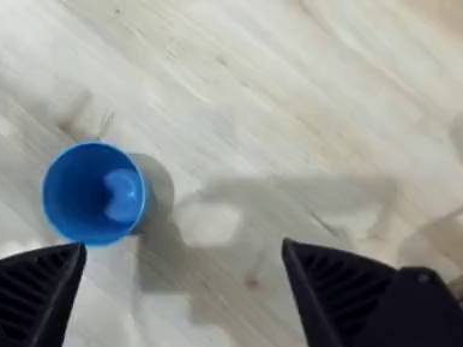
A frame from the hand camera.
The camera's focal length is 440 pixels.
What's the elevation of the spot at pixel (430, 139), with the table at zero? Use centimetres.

0.0

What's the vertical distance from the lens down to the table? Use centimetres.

41.6

